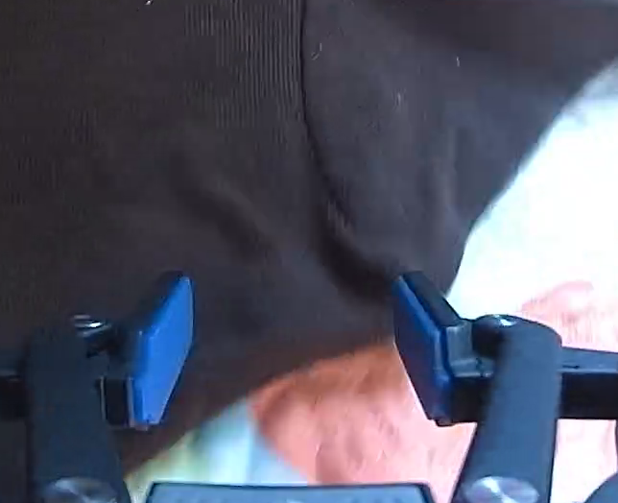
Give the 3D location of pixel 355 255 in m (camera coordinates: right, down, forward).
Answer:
(0.012, 0.001, 0.193)

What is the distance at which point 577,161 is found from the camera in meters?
0.25

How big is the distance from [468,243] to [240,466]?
98 millimetres

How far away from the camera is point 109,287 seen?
172 mm

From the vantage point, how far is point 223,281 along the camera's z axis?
0.597 feet

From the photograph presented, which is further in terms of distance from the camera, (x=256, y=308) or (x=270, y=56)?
(x=270, y=56)

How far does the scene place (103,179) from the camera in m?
0.18

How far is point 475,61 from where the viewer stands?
9.39 inches

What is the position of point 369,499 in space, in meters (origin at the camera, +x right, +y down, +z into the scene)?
(0.006, 0.024, 0.067)

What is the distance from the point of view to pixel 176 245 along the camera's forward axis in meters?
0.18

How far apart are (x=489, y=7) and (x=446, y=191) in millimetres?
68

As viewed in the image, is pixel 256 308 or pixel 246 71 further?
pixel 246 71

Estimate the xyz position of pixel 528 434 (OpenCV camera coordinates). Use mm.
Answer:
(26, 22, 81)

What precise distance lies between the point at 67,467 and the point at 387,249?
136 millimetres

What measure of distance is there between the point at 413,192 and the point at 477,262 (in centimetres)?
3.0

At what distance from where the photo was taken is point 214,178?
0.635 ft

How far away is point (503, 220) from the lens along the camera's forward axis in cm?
22.7

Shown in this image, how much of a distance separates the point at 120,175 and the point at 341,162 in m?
0.06

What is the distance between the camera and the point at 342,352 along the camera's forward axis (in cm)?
18.6
